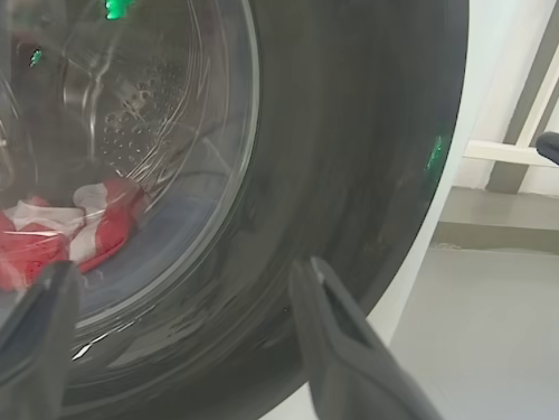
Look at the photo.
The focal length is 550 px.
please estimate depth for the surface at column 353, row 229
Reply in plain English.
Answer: The surface at column 353, row 229 lies at roughly 29.9 centimetres from the camera.
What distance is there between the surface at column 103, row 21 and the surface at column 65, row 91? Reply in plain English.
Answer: The surface at column 103, row 21 and the surface at column 65, row 91 sit about 5.6 centimetres from each other.
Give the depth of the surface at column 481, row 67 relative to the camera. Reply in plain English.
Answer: Along the camera's viewing axis, the surface at column 481, row 67 is 33.5 centimetres out.
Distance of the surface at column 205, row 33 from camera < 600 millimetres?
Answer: Yes.
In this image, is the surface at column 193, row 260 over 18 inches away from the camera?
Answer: No.
